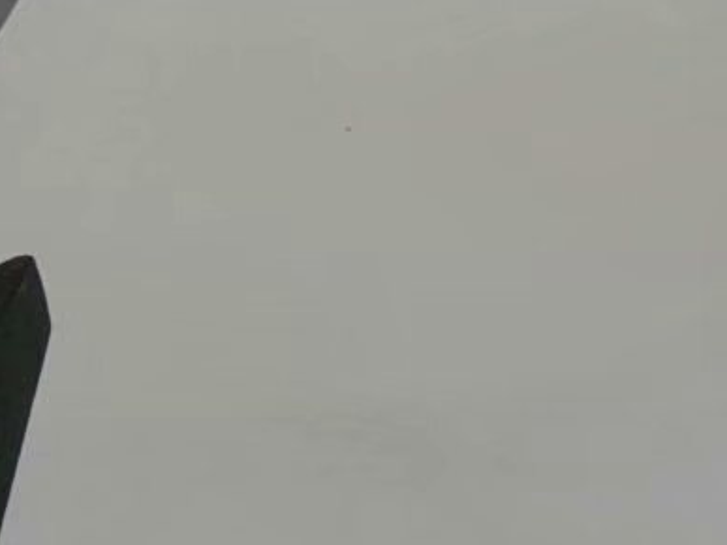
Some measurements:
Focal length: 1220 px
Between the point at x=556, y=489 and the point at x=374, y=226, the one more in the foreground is the point at x=556, y=489.
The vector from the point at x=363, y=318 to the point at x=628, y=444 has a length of 111 millimeters.
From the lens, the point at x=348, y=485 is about 381 millimeters away.
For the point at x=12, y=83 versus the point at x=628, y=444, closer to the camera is the point at x=628, y=444.
